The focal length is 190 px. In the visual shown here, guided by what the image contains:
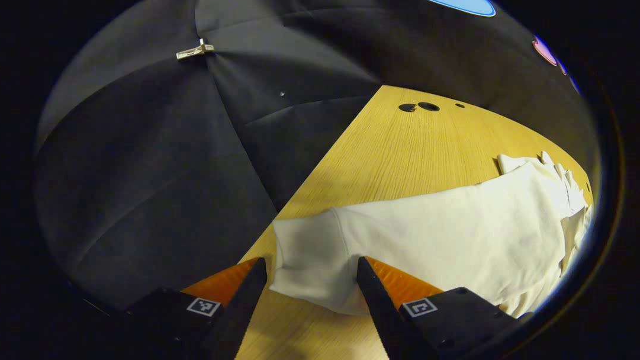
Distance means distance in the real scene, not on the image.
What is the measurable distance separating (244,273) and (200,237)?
1.504 feet

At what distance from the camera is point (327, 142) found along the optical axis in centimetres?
58.9

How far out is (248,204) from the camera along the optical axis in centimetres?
53.9

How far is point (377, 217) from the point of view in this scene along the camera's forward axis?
170 millimetres

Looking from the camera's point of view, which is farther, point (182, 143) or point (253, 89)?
point (253, 89)

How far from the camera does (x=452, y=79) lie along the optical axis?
35.6 cm

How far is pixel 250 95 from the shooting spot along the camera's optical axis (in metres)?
0.433

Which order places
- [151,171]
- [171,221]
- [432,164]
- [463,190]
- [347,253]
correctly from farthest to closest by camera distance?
[171,221] > [151,171] > [432,164] > [463,190] > [347,253]

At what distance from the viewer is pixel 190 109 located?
0.350 m

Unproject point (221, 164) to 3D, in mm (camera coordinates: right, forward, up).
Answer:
(-262, 457, 48)

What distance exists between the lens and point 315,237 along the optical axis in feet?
0.527

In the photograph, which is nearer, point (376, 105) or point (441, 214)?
point (441, 214)

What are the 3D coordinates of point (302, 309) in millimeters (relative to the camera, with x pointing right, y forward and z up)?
(-12, 116, -117)

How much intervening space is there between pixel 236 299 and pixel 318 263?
0.262ft

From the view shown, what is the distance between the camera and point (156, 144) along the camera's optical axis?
305 millimetres

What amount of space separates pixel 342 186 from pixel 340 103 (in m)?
0.414

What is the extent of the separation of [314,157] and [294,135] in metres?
0.104

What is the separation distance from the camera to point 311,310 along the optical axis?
0.116 meters

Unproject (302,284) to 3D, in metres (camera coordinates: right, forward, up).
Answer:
(-0.013, 0.130, -0.095)

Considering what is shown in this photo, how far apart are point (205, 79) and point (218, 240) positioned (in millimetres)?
513

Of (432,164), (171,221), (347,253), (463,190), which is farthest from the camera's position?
(171,221)

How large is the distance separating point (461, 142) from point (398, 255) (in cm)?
25.6
